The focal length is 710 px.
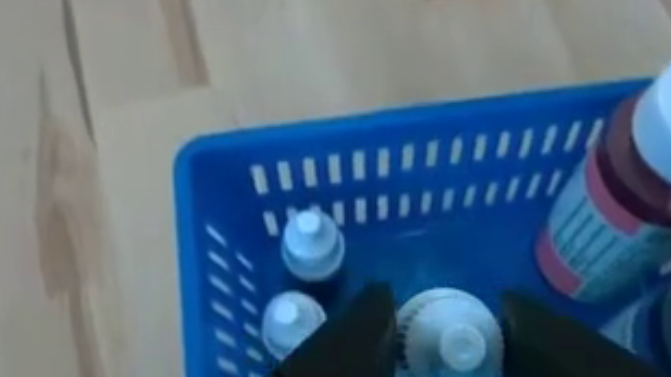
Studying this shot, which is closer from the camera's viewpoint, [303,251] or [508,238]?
[303,251]

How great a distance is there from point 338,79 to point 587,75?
9.3cm

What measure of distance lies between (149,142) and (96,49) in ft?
0.151

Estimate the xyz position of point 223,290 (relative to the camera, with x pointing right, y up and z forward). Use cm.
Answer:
(-2.8, -2.6, 18.2)

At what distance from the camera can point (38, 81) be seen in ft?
0.864

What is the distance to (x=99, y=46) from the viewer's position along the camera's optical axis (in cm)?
26.9

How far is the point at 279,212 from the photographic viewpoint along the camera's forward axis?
21.1 cm

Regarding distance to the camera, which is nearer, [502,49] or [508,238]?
[508,238]

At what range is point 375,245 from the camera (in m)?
0.232

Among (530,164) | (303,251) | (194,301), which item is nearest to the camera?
(194,301)

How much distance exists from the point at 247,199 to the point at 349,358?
0.419 feet

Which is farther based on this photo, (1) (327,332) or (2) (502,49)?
(2) (502,49)

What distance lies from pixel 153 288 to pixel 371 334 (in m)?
0.157

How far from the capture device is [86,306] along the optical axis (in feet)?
0.751

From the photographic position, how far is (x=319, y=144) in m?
0.191

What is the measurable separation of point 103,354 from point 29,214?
0.183ft

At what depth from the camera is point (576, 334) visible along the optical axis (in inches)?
3.35

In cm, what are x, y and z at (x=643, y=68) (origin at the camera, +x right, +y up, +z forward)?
(11.7, 4.6, 26.0)

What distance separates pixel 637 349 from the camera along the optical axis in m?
0.157

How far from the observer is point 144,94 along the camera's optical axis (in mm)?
260

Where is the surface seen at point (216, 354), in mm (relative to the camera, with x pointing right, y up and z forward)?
(-28, -39, 170)

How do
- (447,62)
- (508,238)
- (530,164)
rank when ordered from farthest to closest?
(447,62) → (508,238) → (530,164)

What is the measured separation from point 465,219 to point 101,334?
4.79 inches
